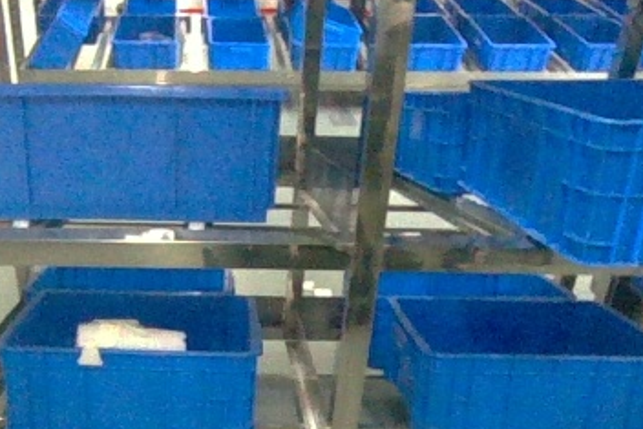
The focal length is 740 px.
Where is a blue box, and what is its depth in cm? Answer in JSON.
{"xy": [192, 395], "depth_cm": 117.5}
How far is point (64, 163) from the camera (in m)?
0.938
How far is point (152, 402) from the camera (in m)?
1.182
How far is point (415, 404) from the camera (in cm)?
124.5
